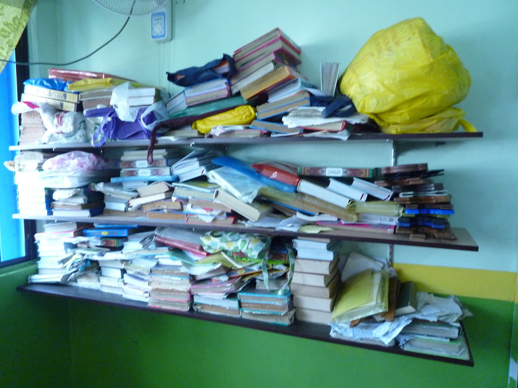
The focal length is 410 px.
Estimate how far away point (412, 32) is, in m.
1.302
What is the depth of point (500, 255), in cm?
154.4
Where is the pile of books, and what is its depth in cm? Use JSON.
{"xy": [315, 279], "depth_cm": 150.0}
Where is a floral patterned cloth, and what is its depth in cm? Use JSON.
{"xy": [237, 243], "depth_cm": 154.3}
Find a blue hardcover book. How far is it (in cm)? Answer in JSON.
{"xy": [253, 173], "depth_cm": 166.2}
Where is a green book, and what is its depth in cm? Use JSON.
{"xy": [209, 107], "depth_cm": 162.0}
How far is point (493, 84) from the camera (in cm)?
150.4
